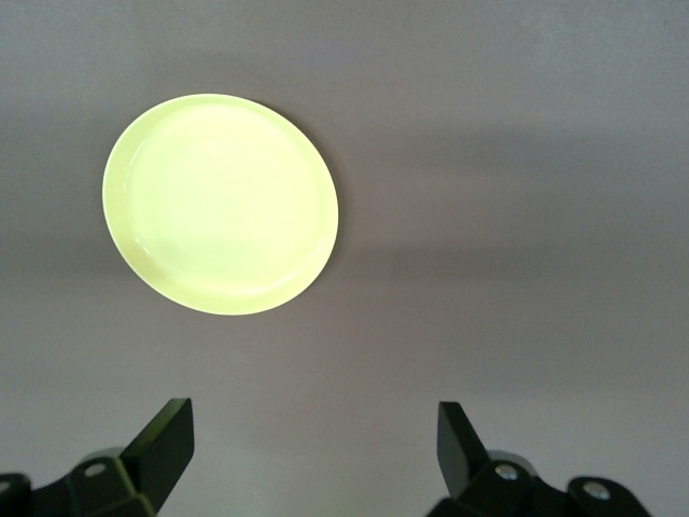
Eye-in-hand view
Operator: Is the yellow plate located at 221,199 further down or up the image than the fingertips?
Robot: Up.
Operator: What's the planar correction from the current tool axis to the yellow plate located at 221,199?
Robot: 9.1 cm to the left / 8.8 cm up.
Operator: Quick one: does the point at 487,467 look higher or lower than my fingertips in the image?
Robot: Lower.
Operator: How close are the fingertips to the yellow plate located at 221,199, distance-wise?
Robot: Approximately 23.0 cm.
